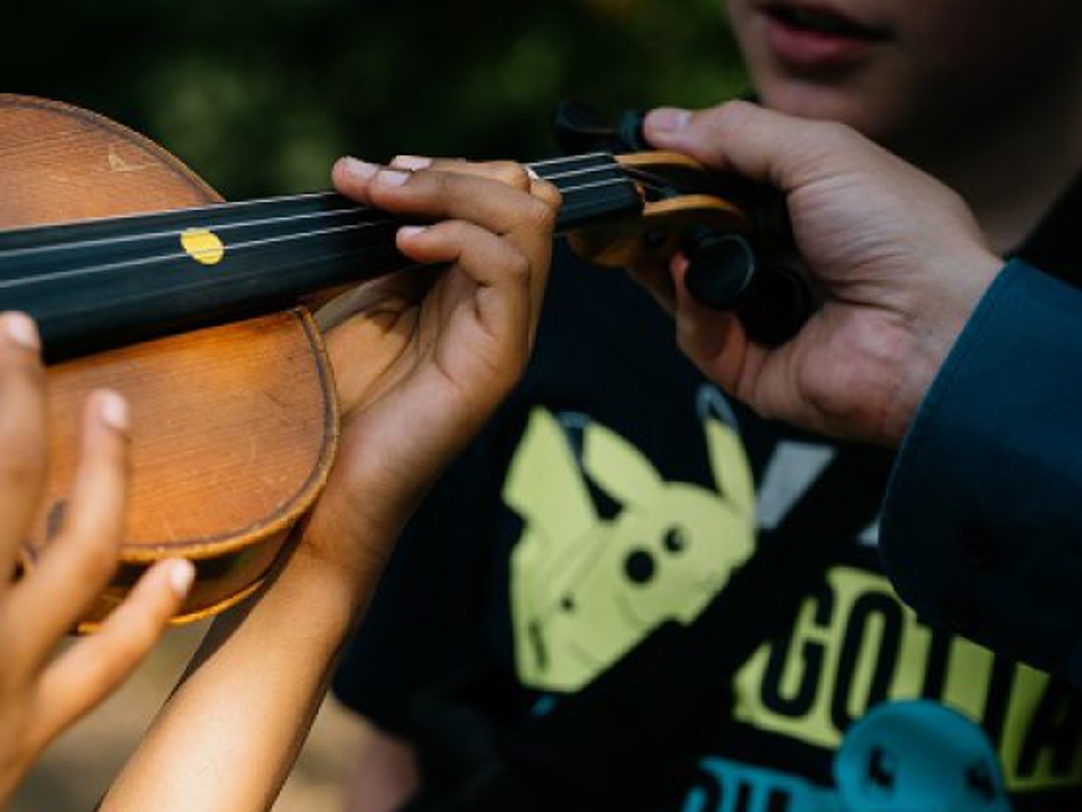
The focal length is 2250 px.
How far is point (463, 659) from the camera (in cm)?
62.5
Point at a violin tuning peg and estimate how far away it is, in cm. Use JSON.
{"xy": [746, 286], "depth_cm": 54.4}
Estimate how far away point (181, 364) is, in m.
0.48
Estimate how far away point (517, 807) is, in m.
0.56
